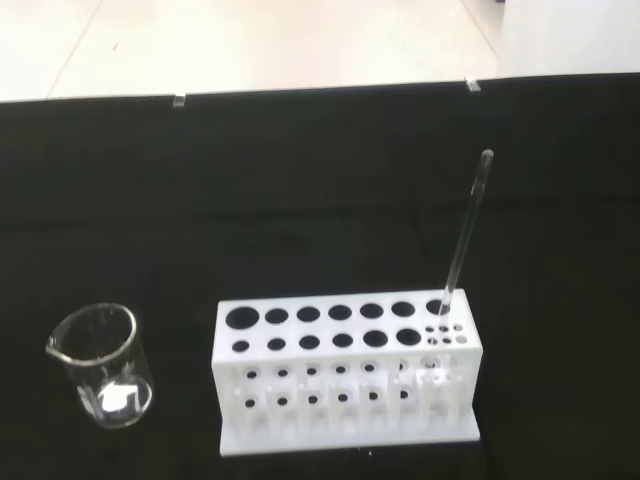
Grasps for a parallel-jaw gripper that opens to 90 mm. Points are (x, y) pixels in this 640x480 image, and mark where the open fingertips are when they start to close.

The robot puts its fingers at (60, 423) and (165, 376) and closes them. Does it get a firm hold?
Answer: No

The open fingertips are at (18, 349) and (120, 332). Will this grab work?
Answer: No

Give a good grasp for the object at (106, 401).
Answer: [[46, 376], [149, 333]]

